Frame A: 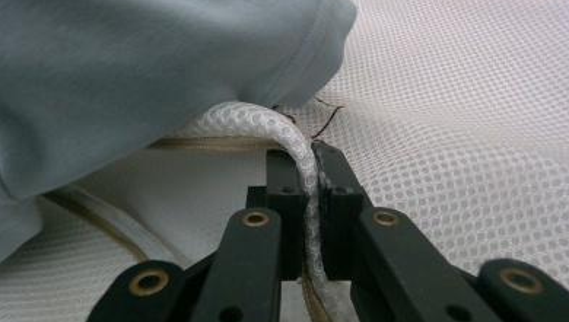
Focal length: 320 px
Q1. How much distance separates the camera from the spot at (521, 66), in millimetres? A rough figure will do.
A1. About 196 millimetres

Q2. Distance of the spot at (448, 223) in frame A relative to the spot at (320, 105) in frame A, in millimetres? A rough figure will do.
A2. About 110 millimetres

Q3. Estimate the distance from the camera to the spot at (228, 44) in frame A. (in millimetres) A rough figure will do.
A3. About 85 millimetres

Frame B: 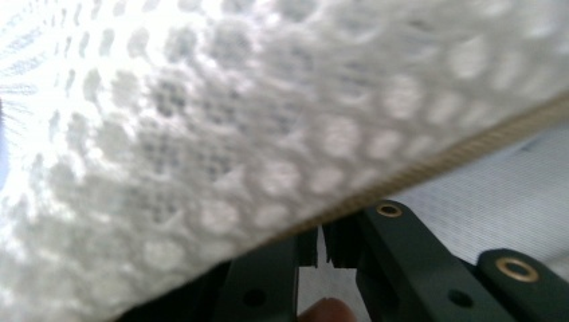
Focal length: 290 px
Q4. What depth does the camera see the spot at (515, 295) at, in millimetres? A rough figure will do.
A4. About 50 millimetres

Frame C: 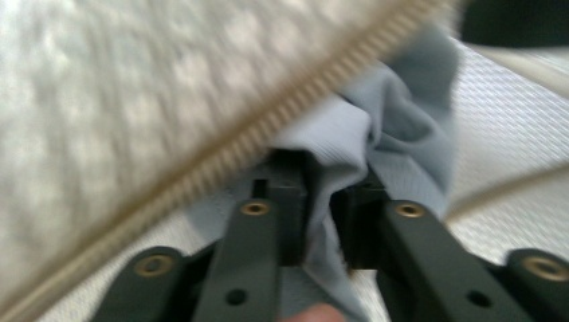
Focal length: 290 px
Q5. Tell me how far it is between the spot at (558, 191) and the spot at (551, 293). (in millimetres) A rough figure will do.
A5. About 124 millimetres

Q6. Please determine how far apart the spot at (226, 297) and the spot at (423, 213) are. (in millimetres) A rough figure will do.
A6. About 53 millimetres

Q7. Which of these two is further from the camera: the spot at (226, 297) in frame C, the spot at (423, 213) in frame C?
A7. The spot at (423, 213) in frame C

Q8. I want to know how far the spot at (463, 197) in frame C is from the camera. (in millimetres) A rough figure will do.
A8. About 129 millimetres

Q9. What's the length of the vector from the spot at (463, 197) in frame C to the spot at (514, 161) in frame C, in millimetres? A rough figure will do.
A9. About 46 millimetres

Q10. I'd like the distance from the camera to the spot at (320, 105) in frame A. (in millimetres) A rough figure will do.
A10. About 201 millimetres

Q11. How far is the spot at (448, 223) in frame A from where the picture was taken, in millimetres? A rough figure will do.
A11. About 115 millimetres

